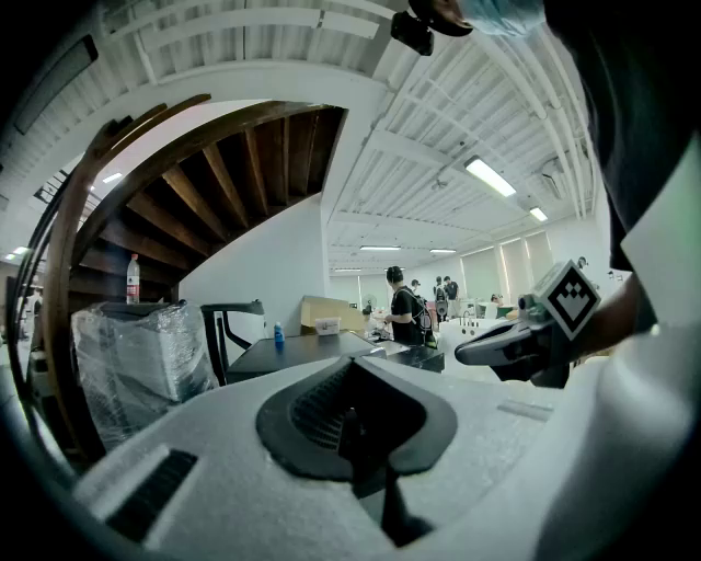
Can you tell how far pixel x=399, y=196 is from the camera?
2.60 meters
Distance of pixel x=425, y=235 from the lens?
4.25 meters
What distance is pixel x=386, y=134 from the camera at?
1.31 meters
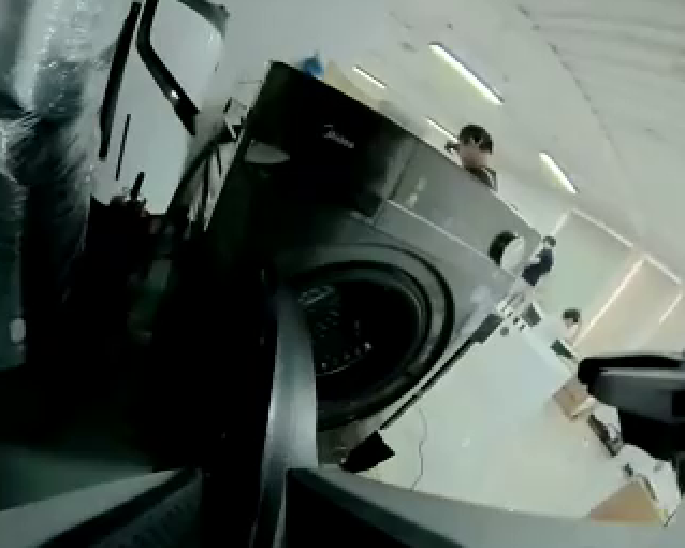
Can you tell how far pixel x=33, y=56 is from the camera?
0.26 meters
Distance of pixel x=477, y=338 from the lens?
1.44 meters
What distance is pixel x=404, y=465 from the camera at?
1.56 meters
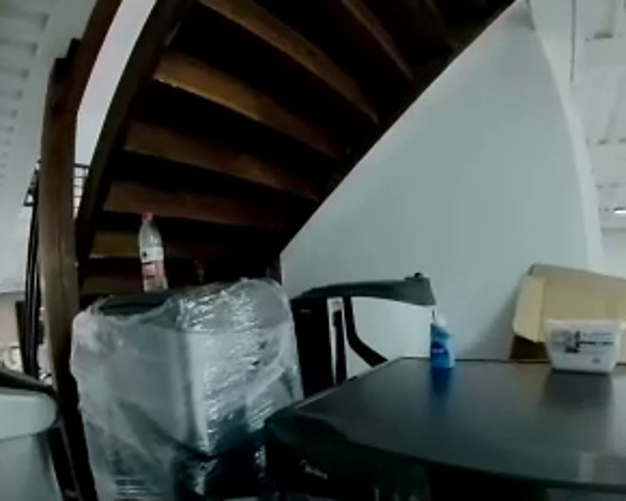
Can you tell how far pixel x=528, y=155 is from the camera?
1.47 meters
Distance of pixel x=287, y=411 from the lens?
0.45 meters
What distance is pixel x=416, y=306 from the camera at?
1.28 meters
